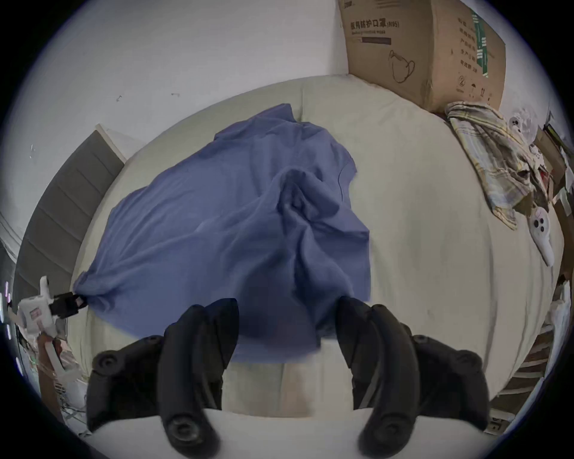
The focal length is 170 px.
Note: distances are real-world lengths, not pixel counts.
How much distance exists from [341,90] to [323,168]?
0.453 meters

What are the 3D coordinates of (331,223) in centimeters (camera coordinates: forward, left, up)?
(17.2, -4.6, 0.7)

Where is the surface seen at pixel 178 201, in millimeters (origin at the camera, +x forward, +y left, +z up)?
(250, 186, 48)

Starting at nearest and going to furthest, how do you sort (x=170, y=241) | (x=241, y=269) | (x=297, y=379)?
(x=297, y=379), (x=241, y=269), (x=170, y=241)

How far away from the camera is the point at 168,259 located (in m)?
0.202

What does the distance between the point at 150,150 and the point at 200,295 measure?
812mm

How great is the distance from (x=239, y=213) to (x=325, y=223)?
104mm

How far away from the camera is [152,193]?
284 millimetres

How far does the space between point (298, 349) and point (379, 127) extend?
373 mm

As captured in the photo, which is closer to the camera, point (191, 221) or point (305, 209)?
point (305, 209)

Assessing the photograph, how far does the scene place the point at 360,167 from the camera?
0.211 metres

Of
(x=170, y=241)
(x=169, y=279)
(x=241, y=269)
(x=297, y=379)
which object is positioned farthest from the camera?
(x=170, y=241)

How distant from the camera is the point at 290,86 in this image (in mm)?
537

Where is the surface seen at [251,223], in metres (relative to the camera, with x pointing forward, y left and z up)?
(0.184, 0.039, 0.008)

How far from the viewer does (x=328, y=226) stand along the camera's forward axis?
173 millimetres

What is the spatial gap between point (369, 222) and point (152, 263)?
0.988 ft

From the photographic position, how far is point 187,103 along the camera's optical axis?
0.641 metres

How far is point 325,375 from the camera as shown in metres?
0.101

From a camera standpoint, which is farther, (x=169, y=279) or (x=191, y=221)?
(x=191, y=221)

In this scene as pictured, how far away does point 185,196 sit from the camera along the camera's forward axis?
253 millimetres

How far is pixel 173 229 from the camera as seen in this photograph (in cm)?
22.6

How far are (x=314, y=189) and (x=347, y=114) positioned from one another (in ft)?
0.860

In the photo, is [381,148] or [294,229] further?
[381,148]
